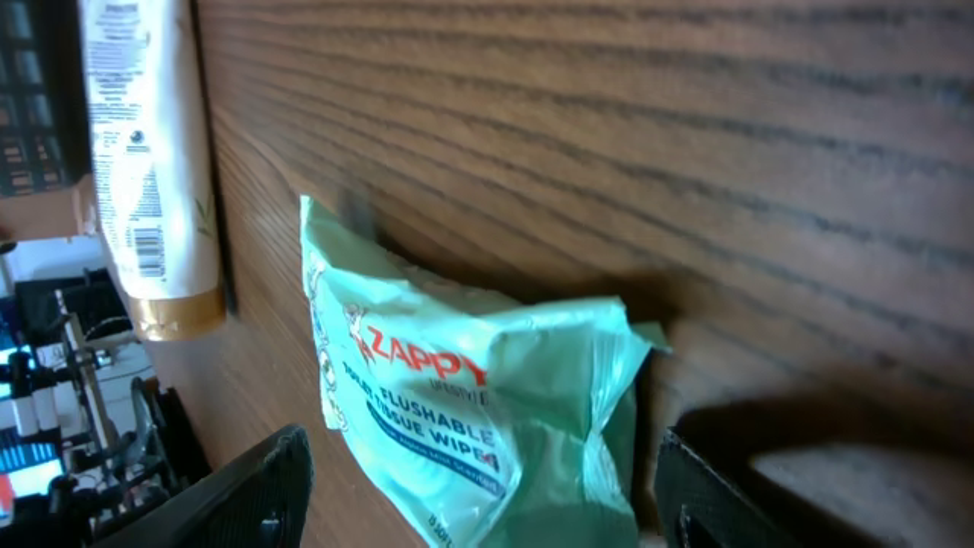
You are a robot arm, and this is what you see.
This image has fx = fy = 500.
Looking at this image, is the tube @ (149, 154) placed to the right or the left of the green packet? left
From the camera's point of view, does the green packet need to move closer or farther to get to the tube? farther
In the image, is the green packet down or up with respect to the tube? down
